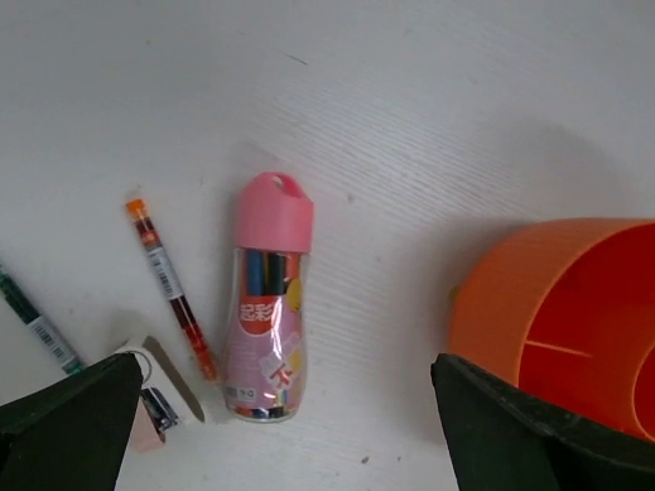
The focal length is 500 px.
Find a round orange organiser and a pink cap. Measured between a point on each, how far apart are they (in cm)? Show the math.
Round orange organiser: at (581, 309), depth ≈ 26.3 cm
Pink cap: at (274, 211), depth ≈ 25.2 cm
Difference across the image ≈ 17.1 cm
Depth difference = 26.3 - 25.2 = 1.1 cm
Straight-line distance = sqrt(difference across the image^2 + depth difference^2) = sqrt(17.1^2 + 1.1^2) = 17.1 cm
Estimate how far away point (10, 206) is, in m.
0.262
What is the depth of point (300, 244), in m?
0.259
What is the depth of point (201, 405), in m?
0.305
